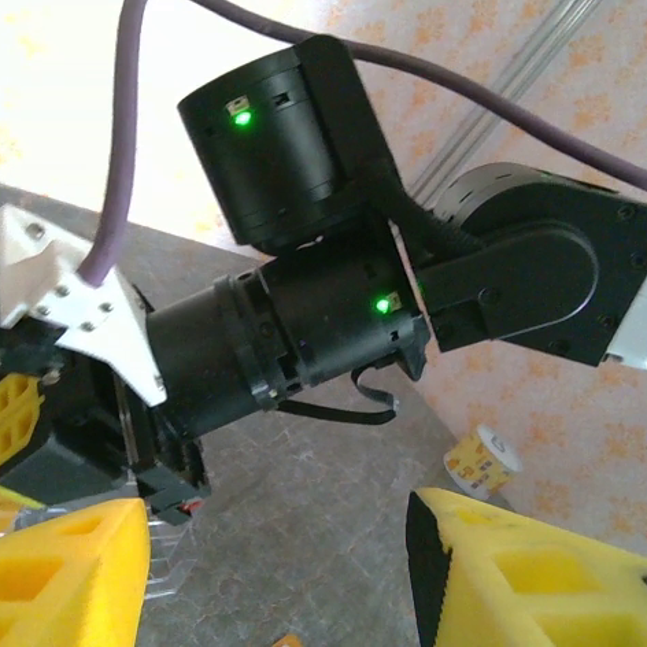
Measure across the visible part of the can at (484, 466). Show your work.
True span ≈ 7.4 cm
Endpoints: (459, 441), (503, 485)
Span in the image = √((503 − 459)² + (485 − 441)²) = 62 px
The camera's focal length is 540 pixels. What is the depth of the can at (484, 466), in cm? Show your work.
Distance from the camera = focal length × true span ÷ span in the image = 540 × 7.4 ÷ 62 = 64.5 cm
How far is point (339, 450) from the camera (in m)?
0.578
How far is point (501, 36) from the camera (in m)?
0.788
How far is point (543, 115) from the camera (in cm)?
81.5
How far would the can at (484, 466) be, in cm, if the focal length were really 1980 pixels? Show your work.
Distance from the camera = focal length × true span ÷ span in the image = 1980 × 7.4 ÷ 62 = 236.3 cm
